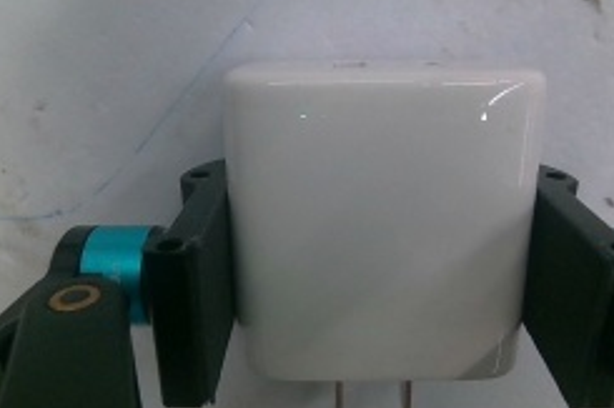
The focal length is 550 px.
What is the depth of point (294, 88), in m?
0.07
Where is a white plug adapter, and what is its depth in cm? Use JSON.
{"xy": [384, 151], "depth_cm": 6.9}
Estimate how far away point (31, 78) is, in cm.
10.1
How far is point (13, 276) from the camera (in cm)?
11.3
